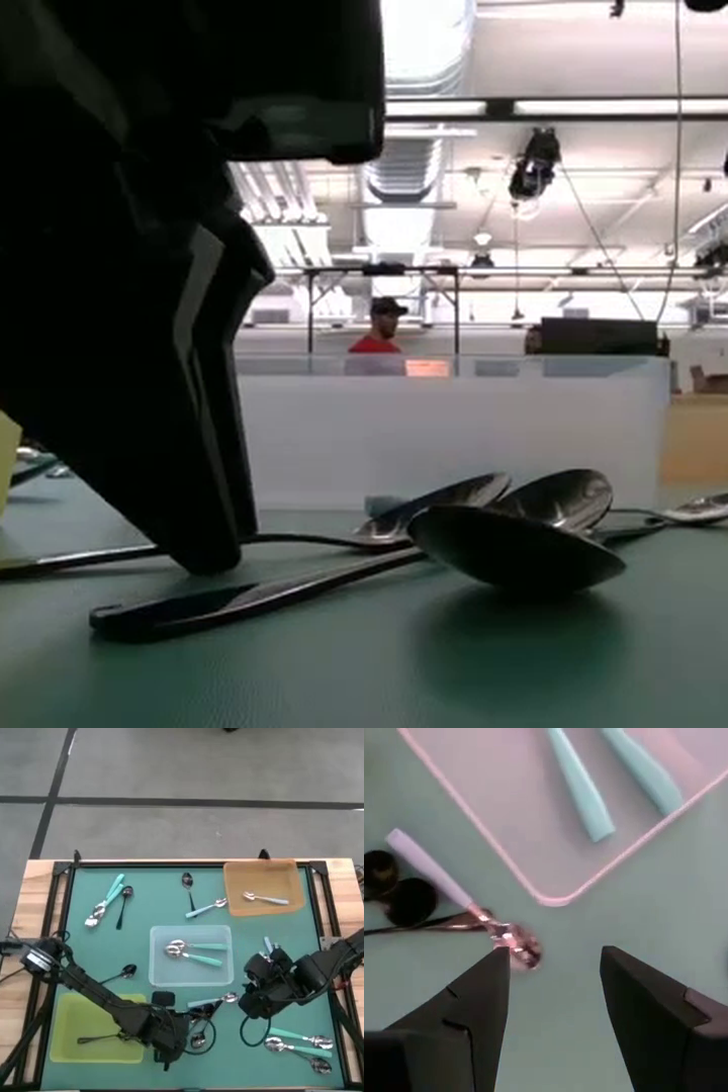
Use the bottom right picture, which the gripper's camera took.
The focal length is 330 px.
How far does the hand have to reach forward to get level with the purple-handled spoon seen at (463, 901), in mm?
139 millimetres
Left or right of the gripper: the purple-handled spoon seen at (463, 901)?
left
